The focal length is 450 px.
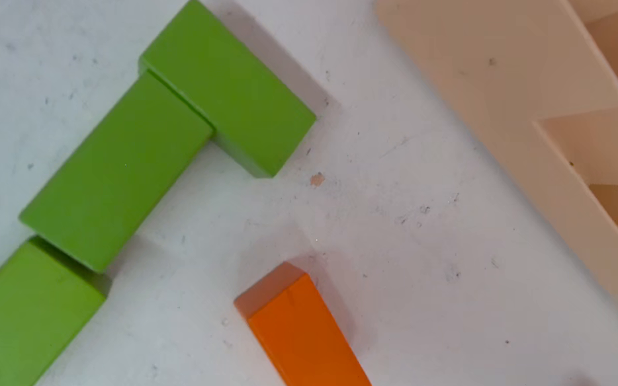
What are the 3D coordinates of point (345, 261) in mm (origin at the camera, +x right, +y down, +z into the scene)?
(19, 32, 217)

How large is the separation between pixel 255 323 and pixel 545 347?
19.7 cm

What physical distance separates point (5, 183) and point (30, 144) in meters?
0.01

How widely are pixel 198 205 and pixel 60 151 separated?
2.06 inches

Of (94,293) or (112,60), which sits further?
(112,60)

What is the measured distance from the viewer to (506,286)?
25.3cm

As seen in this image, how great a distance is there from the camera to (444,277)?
9.36 inches

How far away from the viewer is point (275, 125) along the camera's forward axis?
0.570ft

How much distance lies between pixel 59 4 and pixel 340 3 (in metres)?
0.12

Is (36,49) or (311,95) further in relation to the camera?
(311,95)

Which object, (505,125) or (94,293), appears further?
(505,125)

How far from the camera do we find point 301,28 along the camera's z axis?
20.8 cm

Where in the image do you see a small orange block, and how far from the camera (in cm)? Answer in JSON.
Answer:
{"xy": [304, 347], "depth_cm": 18.1}

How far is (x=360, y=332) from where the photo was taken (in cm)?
22.1

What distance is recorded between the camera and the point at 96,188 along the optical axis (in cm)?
15.5

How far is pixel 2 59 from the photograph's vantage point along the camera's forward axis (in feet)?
0.56

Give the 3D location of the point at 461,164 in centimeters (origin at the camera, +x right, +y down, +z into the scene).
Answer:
(8.6, -1.4, 24.0)

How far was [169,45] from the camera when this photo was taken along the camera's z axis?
160 mm
